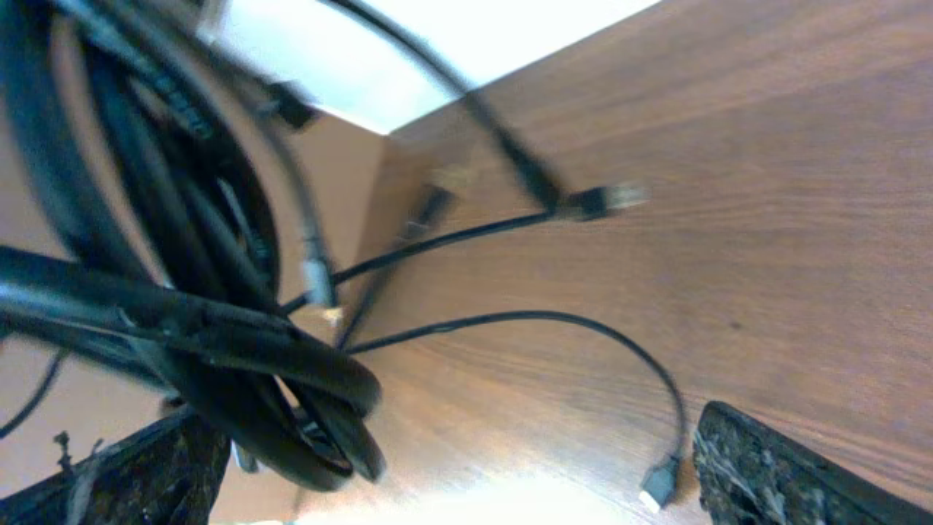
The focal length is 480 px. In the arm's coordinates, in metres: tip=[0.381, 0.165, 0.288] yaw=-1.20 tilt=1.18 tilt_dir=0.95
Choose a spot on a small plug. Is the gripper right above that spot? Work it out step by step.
Small plug: pixel (659, 486)
Spot straight below the gripper: (903, 474)
Offset right in the image: about -0.145 m
Offset up in the image: about -0.005 m
Image right, in the arm's axes = (cos(yaw), sin(yaw)) = (cos(-1.20), sin(-1.20)) = (0.362, -0.932)
Image up, in the arm's axes = (-sin(yaw), cos(yaw)) = (0.932, 0.362)
Move = offset right * image right + offset up * image up = -0.145 * (0.362, -0.932) + (-0.005) * (0.932, 0.362) = (-0.057, 0.133) m
Goal = tip + move = (0.381, 0.165) + (-0.057, 0.133) = (0.324, 0.298) m
Distance to move = sqrt((-0.057)^2 + 0.133^2) = 0.145 m
Lined up (within 0.02 m)? 0.145 >= 0.02, so no
